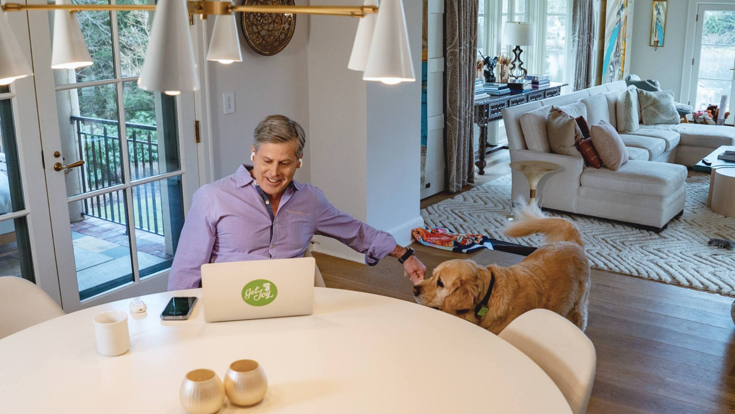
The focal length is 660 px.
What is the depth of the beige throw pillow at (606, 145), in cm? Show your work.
Edge pixels: (598, 122), (620, 167)
Real span: about 38.8 cm
Span in pixels = sqrt((620 - 598)^2 + (167 - 122)^2) = 50 px
Depth = focal length * real span / span in pixels = 660 * 38.8 / 50 = 512.2 cm
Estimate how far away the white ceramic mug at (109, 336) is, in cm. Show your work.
Edge pixels: (111, 310), (111, 356)
Real span: about 11.1 cm
Span in pixels = 356 - 310 = 46 px
Depth = focal length * real span / span in pixels = 660 * 11.1 / 46 = 159.3 cm
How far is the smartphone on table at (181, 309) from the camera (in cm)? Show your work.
Edge pixels: (161, 319), (196, 297)
Real span: about 11.7 cm
Span in pixels = sqrt((196 - 161)^2 + (319 - 297)^2) = 41 px
Depth = focal length * real span / span in pixels = 660 * 11.7 / 41 = 188.3 cm
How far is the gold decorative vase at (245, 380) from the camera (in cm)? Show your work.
Edge pixels: (245, 359), (245, 407)
Real span: about 10.0 cm
Span in pixels = 407 - 359 = 48 px
Depth = focal length * real span / span in pixels = 660 * 10.0 / 48 = 137.5 cm
